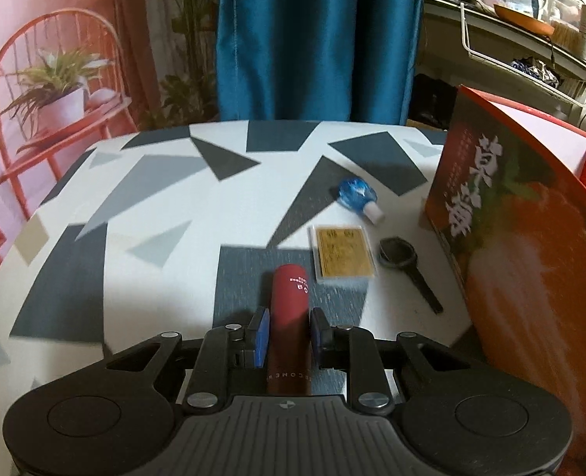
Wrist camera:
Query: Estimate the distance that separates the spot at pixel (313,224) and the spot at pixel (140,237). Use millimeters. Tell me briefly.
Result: About 153 mm apart.
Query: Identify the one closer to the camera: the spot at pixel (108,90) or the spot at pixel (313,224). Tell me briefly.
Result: The spot at pixel (313,224) is the nearer one.
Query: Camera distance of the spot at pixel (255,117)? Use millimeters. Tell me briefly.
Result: The depth is 437 mm.
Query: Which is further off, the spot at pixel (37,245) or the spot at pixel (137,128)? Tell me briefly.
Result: That would be the spot at pixel (137,128).
